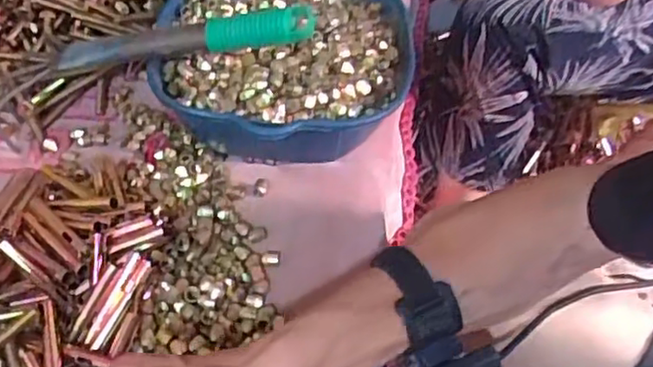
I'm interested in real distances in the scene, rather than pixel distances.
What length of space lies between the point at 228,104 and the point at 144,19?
0.190m

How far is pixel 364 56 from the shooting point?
0.600 metres

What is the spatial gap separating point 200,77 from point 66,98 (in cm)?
17.3

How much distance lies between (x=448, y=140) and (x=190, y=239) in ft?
1.411

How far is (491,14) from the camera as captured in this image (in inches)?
30.57

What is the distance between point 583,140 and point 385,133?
596 millimetres

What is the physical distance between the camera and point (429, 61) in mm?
1157

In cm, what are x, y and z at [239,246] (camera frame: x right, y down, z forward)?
(-7.3, 5.2, 53.9)

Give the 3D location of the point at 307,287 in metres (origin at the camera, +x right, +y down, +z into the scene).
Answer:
(-0.017, 0.083, 0.521)

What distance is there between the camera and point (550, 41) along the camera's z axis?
0.791m

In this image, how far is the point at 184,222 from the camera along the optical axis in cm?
54.1

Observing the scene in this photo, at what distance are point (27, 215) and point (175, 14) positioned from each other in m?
0.240

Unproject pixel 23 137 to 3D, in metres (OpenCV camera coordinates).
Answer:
(-0.300, -0.046, 0.621)

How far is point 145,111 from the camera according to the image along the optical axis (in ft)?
2.106

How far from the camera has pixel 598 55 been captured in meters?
0.820

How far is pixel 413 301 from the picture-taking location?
403 millimetres

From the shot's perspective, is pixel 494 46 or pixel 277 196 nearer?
pixel 277 196

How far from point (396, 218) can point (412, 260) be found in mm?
277

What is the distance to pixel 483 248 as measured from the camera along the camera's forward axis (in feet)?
1.367
